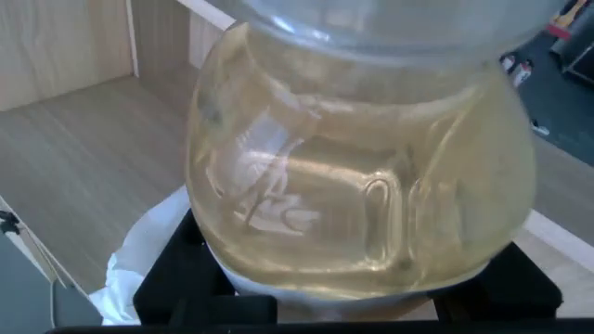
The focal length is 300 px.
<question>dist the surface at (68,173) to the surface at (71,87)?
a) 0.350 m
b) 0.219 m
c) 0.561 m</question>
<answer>b)</answer>
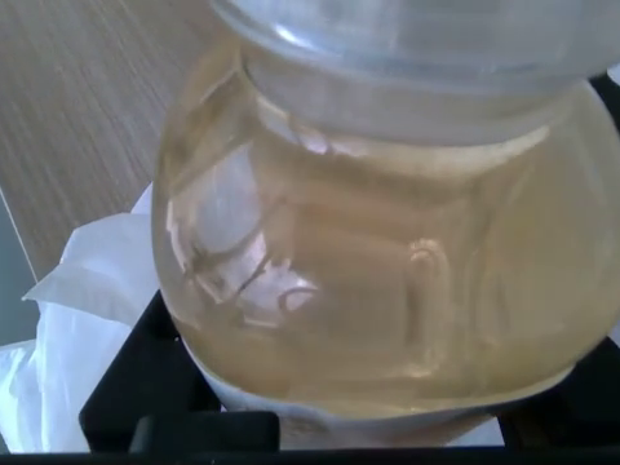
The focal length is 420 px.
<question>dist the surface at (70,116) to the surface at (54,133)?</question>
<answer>0.015 m</answer>
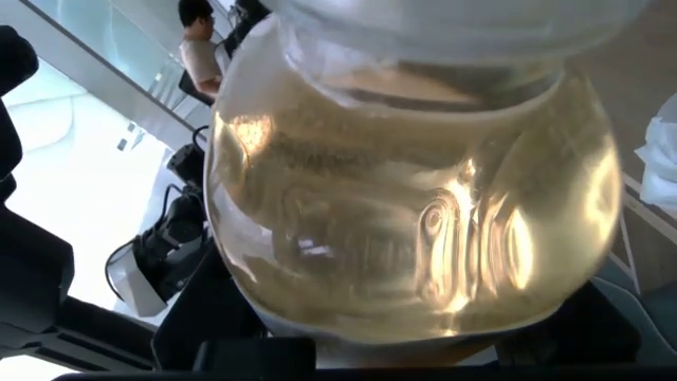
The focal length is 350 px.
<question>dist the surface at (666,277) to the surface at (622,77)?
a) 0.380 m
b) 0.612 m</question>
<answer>b)</answer>
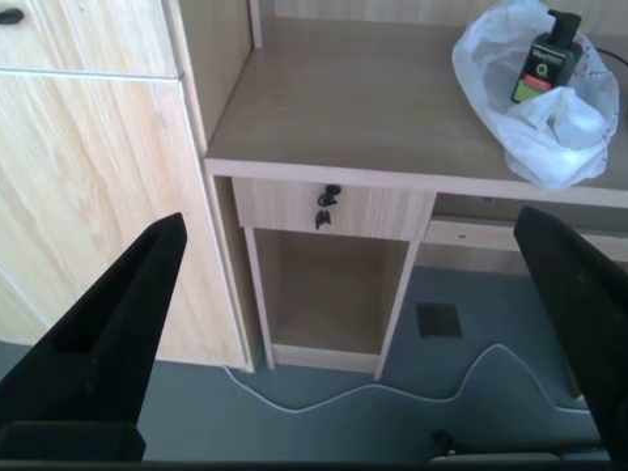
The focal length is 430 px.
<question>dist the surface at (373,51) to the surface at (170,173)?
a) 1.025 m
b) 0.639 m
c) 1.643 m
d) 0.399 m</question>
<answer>d)</answer>
